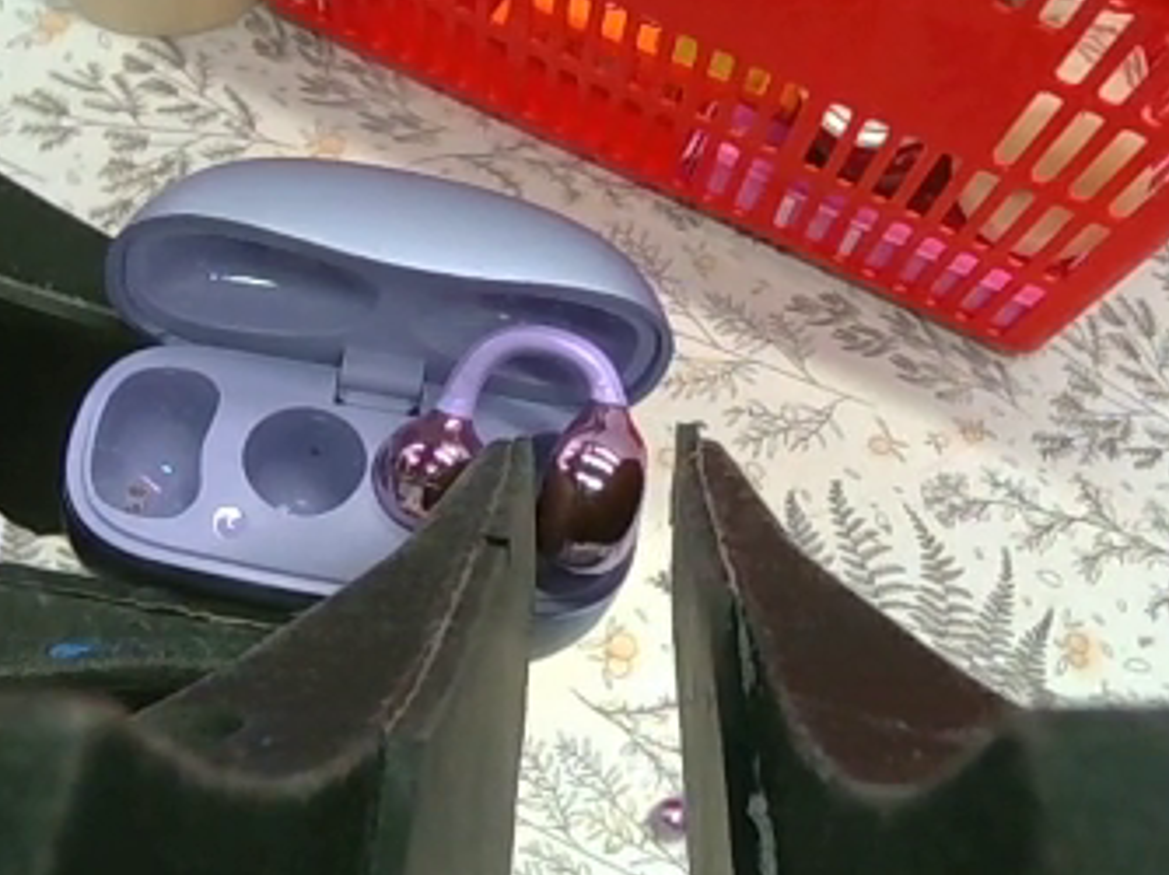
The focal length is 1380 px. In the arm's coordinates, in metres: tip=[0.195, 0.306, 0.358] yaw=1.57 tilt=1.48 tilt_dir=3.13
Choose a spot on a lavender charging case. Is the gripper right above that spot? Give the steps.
Lavender charging case: at (313, 295)
Going straight down, the gripper lands at: (598, 482)
Error right in the picture ≈ -0.033 m
Error up in the picture ≈ 0.017 m
Picture right, in the arm's axes = (cos(yaw), sin(yaw)) = (cos(1.57), sin(1.57)) = (0.001, 1.000)
Picture up, in the arm's axes = (-sin(yaw), cos(yaw)) = (-1.000, 0.001)
Move = error right × picture right + error up × picture up = -0.033 × (0.001, 1.000) + 0.017 × (-1.000, 0.001) = (-0.017, -0.033) m
Goal = tip + move = (0.195, 0.306) + (-0.017, -0.033) = (0.178, 0.273) m
Length of the move = √((-0.017)² + (-0.033)²) = 0.037 m
Lined up (within 0.02 m)? 0.037 ≥ 0.02, so no
